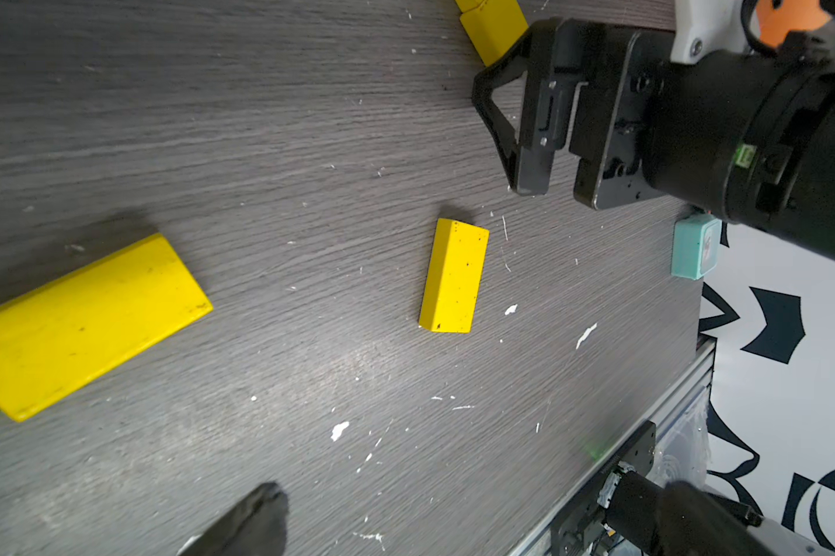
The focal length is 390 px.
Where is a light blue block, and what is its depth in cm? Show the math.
Pixel: (699, 229)
Edges: (673, 243), (718, 248)
Span in the image = √((718 − 673)² + (248 − 243)²) = 45 px
Actual span ≈ 5.3 cm
Distance = focal length × actual span ÷ span in the image = 390 × 5.3 ÷ 45 = 45.9 cm
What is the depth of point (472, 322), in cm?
26.2
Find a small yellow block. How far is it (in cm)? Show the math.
Pixel: (493, 23)
Edges: (473, 44), (517, 2)
Span in the image = √((517 − 473)² + (44 − 2)²) = 61 px
Actual span ≈ 3.2 cm
Distance = focal length × actual span ÷ span in the image = 390 × 3.2 ÷ 61 = 20.5 cm
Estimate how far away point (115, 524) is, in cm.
15.2
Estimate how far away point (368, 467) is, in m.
0.228
